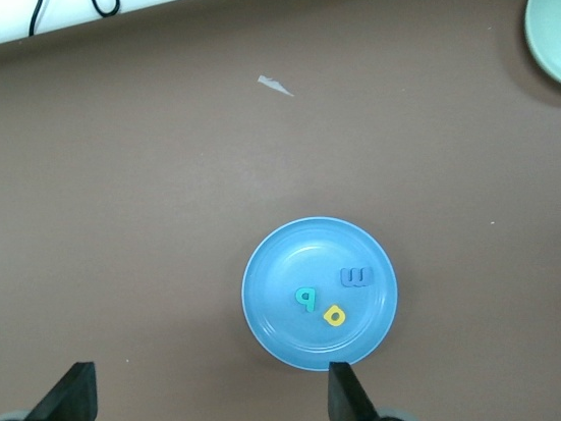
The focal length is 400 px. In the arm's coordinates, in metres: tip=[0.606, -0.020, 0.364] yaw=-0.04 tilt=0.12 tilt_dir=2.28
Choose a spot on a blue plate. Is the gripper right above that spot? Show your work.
Blue plate: at (320, 288)
Spot straight below the gripper: (252, 268)
Error right in the picture ≈ 0.088 m
Error up in the picture ≈ -0.029 m
Picture right, in the arm's axes = (cos(yaw), sin(yaw)) = (cos(-0.04), sin(-0.04)) = (0.999, -0.040)
Picture up, in the arm's axes = (-sin(yaw), cos(yaw)) = (0.040, 0.999)
Move = error right * picture right + error up * picture up = 0.088 * (0.999, -0.040) + (-0.029) * (0.040, 0.999) = (0.087, -0.032) m
Goal = tip + move = (0.606, -0.020) + (0.087, -0.032) = (0.693, -0.052) m
Distance to move = sqrt(0.087^2 + (-0.032)^2) = 0.093 m
Lined up (within 0.02 m)? 0.093 >= 0.02, so no
